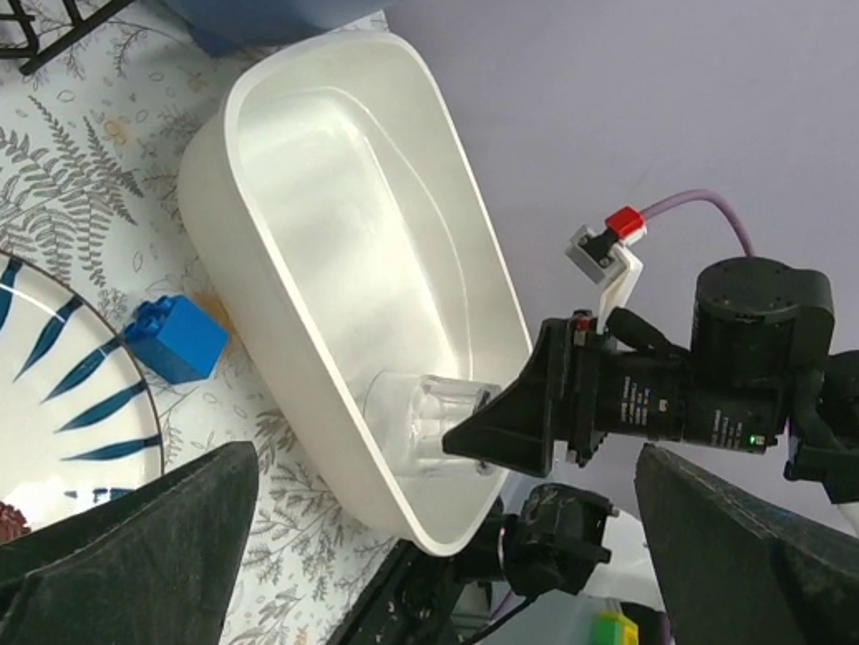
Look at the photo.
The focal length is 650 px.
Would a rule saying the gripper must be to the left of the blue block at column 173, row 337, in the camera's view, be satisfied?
no
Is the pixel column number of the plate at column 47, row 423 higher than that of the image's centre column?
no
